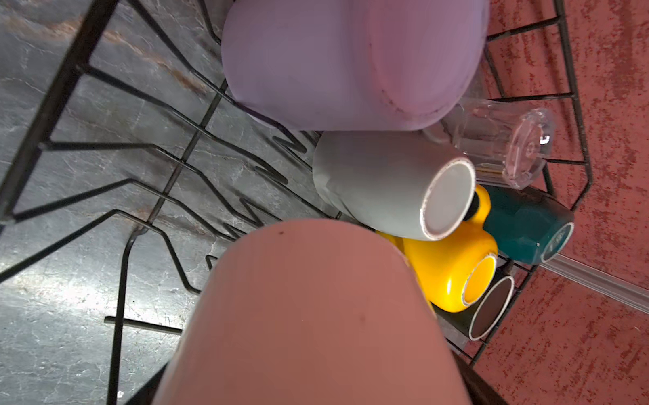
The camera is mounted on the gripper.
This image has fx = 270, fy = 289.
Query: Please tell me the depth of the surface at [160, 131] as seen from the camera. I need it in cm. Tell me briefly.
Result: It's roughly 19.1 centimetres from the lens.
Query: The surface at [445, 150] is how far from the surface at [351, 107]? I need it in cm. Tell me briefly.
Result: Approximately 9.2 centimetres.
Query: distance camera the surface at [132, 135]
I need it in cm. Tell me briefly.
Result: Maybe 18.3 centimetres.
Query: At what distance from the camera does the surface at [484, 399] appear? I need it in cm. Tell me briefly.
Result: It's about 7.1 centimetres away.
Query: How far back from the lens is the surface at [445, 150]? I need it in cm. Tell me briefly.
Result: 17.0 centimetres or so.
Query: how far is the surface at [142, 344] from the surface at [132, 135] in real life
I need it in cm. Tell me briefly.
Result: The distance is about 17.1 centimetres.
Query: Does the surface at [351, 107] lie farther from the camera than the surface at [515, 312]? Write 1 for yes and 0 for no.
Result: 0
